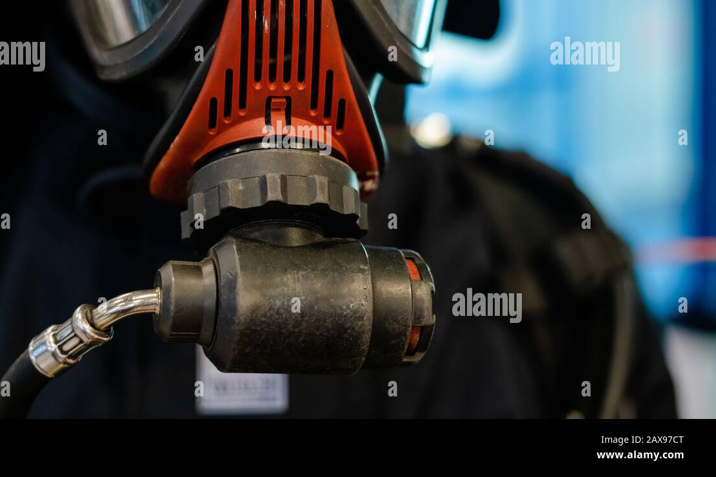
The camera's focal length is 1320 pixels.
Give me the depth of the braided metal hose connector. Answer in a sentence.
The braided metal hose connector sits 44.3 cm from the camera.
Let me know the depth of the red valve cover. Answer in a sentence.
The red valve cover sits 45.5 cm from the camera.
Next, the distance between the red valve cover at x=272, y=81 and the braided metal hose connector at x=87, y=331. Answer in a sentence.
The real-world distance between the red valve cover at x=272, y=81 and the braided metal hose connector at x=87, y=331 is approximately 10.6 cm.
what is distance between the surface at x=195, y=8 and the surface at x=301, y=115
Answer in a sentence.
The direct distance between the surface at x=195, y=8 and the surface at x=301, y=115 works out to 5.3 cm.
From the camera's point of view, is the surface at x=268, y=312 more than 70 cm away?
No.
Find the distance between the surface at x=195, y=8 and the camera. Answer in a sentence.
Seen from the camera, the surface at x=195, y=8 lies at a depth of 46.0 cm.
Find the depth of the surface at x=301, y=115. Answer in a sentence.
The scene depth at the surface at x=301, y=115 is 45.9 cm.
